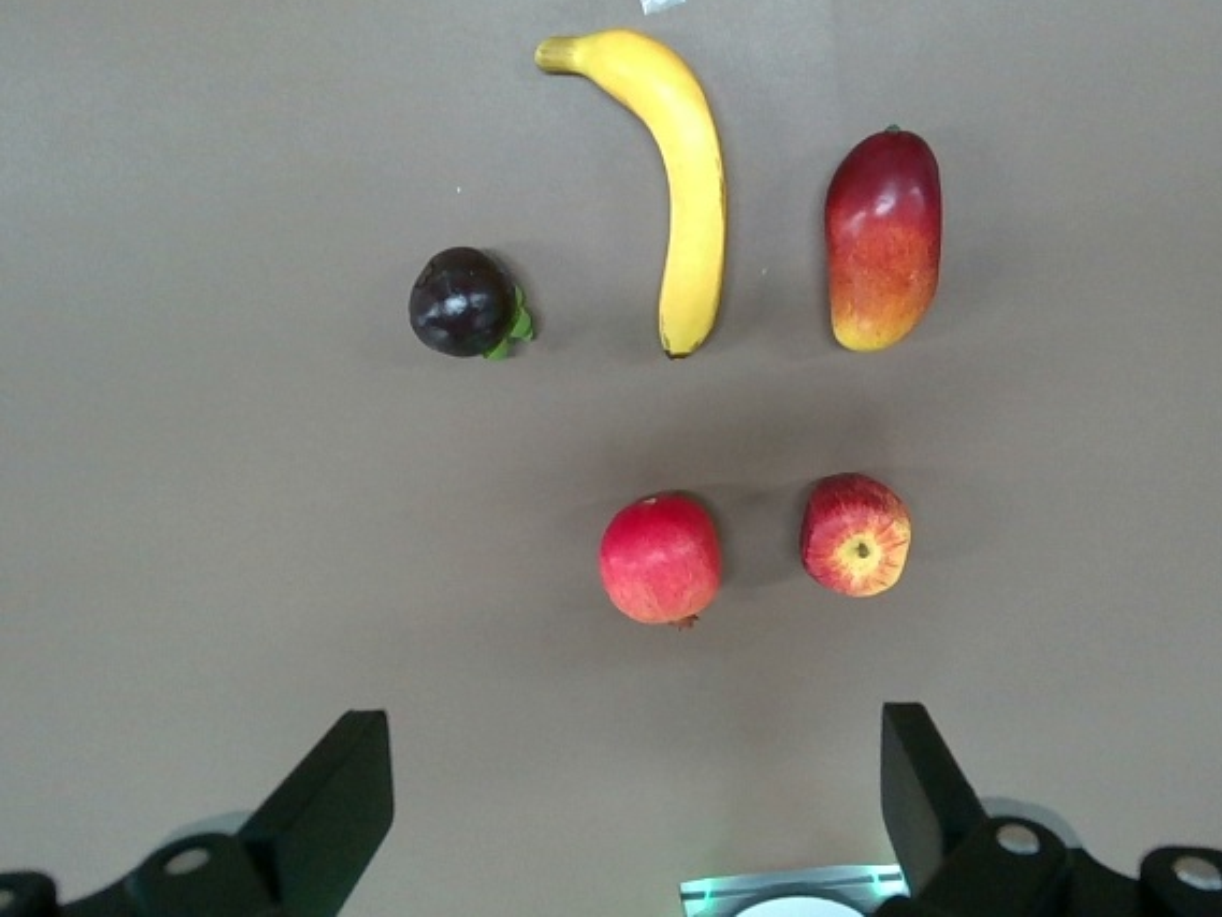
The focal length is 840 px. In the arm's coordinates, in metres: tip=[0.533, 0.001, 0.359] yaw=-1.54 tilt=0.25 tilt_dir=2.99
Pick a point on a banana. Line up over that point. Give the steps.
Banana: at (628, 63)
Where the gripper would land: (700, 326)
Error right in the image ≈ -0.035 m
Error up in the image ≈ 0.142 m
Image right, in the arm's axes = (cos(yaw), sin(yaw)) = (cos(-1.54), sin(-1.54)) = (0.031, -1.000)
Image up, in the arm's axes = (-sin(yaw), cos(yaw)) = (1.000, 0.031)
Move = error right × image right + error up × image up = -0.035 × (0.031, -1.000) + 0.142 × (1.000, 0.031) = (0.141, 0.039) m
Goal = tip + move = (0.533, 0.001) + (0.141, 0.039) = (0.674, 0.040) m
Length of the move = √(0.141² + 0.039²) = 0.146 m
Lined up before the move (within 0.02 m)? 0.146 ≥ 0.02, so no
